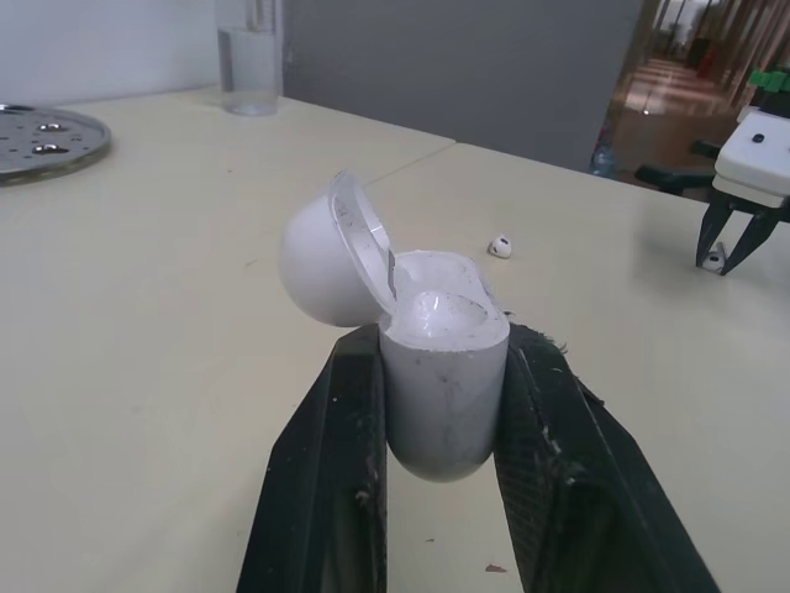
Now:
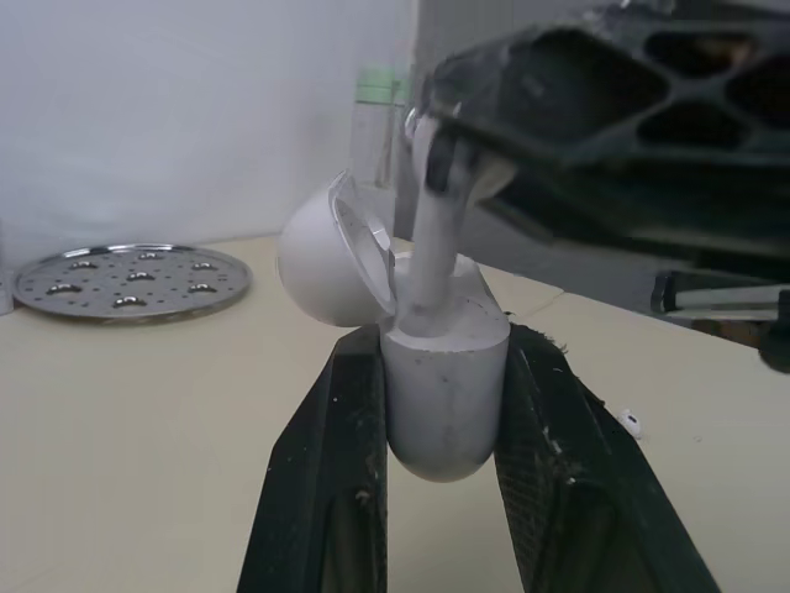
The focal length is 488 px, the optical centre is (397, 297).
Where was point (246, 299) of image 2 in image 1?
[106, 158]
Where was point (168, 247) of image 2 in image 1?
[2, 108]
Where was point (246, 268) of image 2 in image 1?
[103, 127]
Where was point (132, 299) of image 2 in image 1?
out of view
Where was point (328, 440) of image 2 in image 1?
on the gripper
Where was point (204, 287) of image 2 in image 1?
[52, 147]
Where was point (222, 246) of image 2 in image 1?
[77, 107]
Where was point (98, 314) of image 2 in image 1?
out of view
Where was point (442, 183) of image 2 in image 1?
moved
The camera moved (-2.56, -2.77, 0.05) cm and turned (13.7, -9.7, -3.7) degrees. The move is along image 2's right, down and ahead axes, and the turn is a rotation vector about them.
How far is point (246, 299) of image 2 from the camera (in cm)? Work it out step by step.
Match in image 1: (106, 158)
Lens distortion: small
Corrected for the turn = (106, 158) rotated by (-13.7, 9.7, 3.7) degrees = (222, 271)
Parallax in y = 271 - 299 = -28 px
Pixels from centre = 271 - 297 = -26 px
Depth = (focal length · move down - pixels from centre · move ahead) / parallax = (488 · (-2.77) - (-26) · 0.05) / (-28) = (-1351.76 - (-1.3)) / (-28) = -1350.46 / (-28) = 48.2 cm
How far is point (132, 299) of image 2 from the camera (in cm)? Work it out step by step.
Match in image 1: out of view, so can't triangulate
Estimated depth ≈ 42.1 cm
